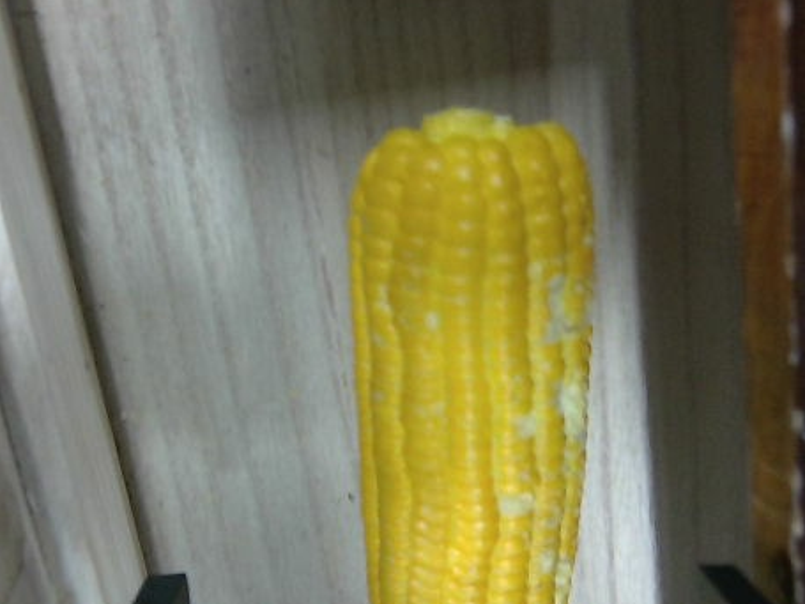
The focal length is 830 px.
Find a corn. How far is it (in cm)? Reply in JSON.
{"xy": [469, 215], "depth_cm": 12.3}
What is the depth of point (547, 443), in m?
0.136
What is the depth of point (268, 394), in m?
0.225
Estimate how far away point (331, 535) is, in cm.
24.0
